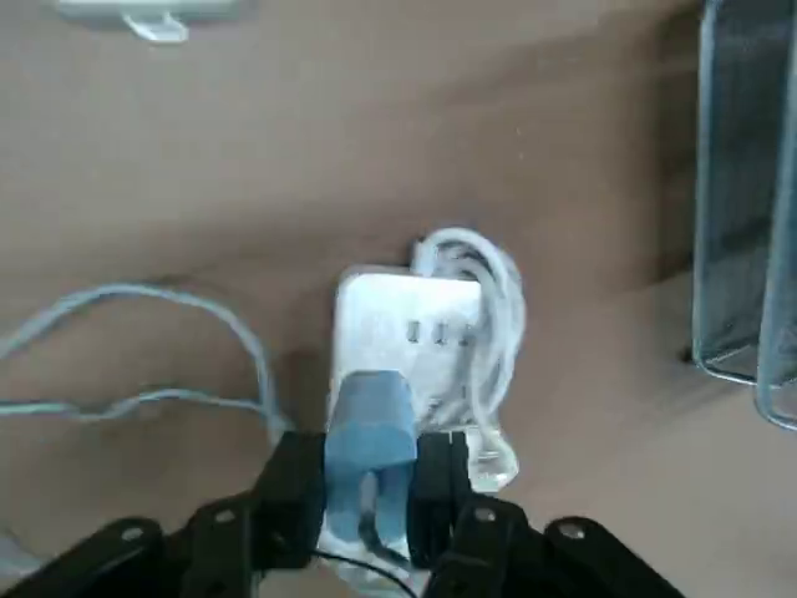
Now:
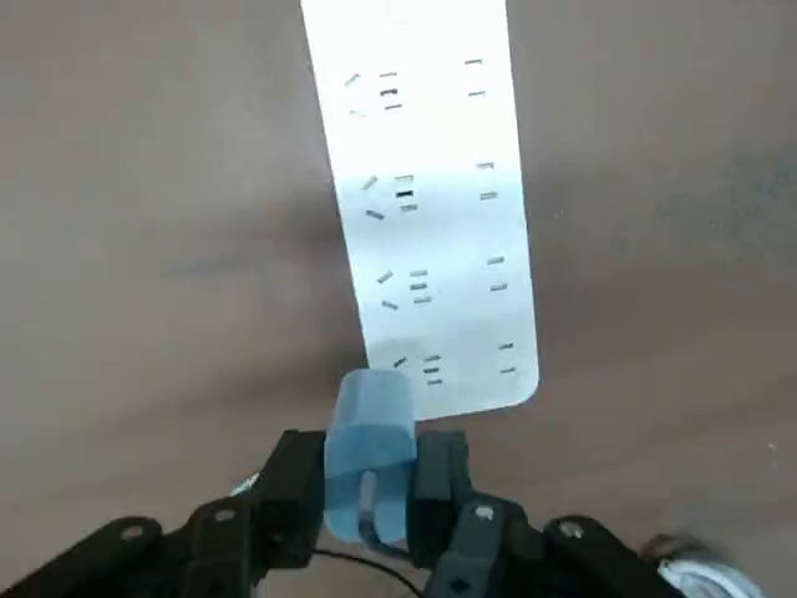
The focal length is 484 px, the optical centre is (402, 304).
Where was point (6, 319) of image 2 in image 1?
out of view
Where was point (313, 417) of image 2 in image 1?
out of view
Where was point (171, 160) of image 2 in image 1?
out of view
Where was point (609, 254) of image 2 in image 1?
out of view
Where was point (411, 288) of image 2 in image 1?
out of view
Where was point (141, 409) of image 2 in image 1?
out of view
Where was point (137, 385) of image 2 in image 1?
out of view
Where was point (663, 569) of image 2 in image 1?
[419, 246]
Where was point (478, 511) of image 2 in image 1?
on the gripper
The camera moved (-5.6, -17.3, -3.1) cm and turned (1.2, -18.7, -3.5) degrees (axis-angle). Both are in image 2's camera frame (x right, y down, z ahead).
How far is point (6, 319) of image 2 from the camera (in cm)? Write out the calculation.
Same point in image 1: out of view, so can't triangulate
Estimated depth ≈ 23.9 cm
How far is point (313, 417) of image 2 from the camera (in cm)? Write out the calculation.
Same point in image 1: out of view, so can't triangulate
Estimated depth ≈ 26.0 cm
